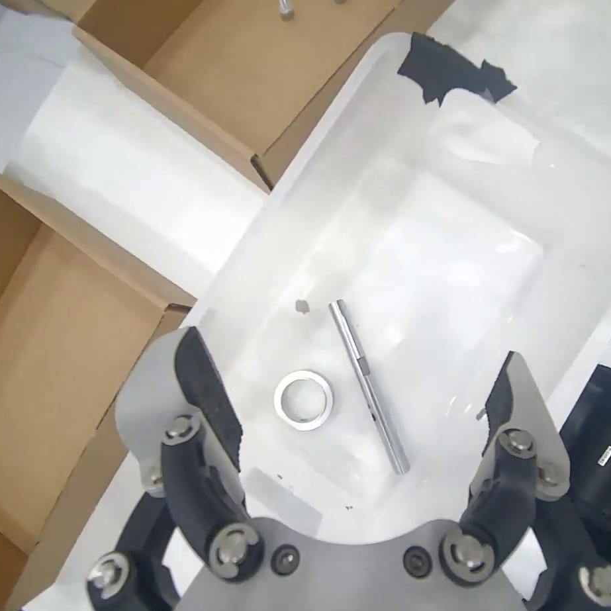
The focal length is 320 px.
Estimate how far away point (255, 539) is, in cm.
6.0
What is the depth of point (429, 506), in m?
0.268
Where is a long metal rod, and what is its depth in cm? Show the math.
Pixel: (390, 439)
Edges: (334, 301), (403, 473)
Apparent size = sqrt((403 - 334)^2 + (473 - 301)^2) = 185 px
True size: about 15.9 cm
Distance from the camera = focal length * true size / apparent size = 320 * 15.9 / 185 = 27.5 cm
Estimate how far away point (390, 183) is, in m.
0.279
